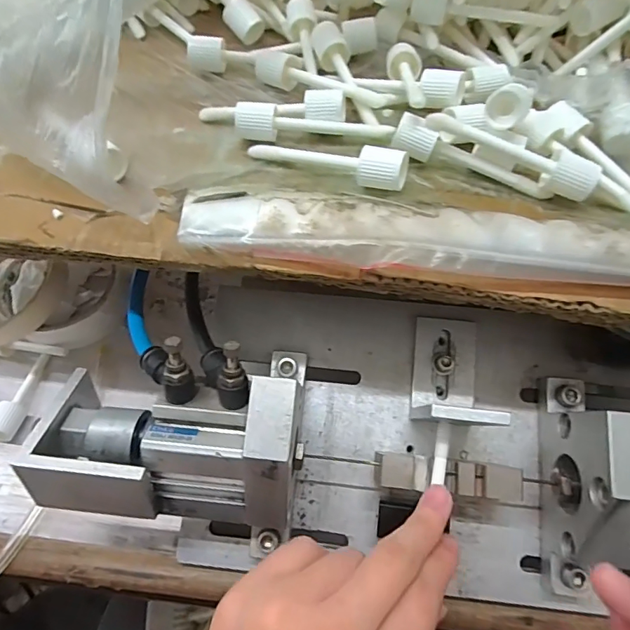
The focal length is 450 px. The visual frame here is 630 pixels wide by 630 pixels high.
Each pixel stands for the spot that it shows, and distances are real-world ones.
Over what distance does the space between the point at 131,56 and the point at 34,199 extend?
0.126m

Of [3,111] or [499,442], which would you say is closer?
[3,111]

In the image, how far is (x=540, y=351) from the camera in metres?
0.270

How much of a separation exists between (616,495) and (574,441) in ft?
0.117

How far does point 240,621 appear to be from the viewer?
0.504 feet

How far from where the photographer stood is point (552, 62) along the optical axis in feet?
0.872

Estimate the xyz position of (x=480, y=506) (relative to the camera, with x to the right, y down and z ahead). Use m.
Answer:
(0.092, 0.106, 0.251)

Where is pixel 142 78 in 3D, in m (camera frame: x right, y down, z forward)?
(-0.106, -0.144, 0.277)

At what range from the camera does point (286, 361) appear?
0.831 ft

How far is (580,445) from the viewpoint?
215 mm

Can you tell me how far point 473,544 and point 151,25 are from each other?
380 millimetres

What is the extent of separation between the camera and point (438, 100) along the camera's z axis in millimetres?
234

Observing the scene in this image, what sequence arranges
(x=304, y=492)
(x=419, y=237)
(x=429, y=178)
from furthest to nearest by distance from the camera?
(x=304, y=492) > (x=429, y=178) > (x=419, y=237)

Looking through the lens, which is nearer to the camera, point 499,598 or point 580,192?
point 580,192

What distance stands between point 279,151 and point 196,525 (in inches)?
8.19

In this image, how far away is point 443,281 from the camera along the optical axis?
7.60 inches

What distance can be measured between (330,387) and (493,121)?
0.164m

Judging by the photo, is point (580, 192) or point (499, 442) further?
point (499, 442)

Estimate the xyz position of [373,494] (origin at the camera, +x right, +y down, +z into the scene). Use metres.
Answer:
(0.033, 0.100, 0.254)

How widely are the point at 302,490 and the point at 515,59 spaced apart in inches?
10.80

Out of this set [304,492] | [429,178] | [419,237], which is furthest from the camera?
[304,492]

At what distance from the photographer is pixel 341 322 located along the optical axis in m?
0.277

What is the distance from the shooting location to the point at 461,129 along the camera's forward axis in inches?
8.55
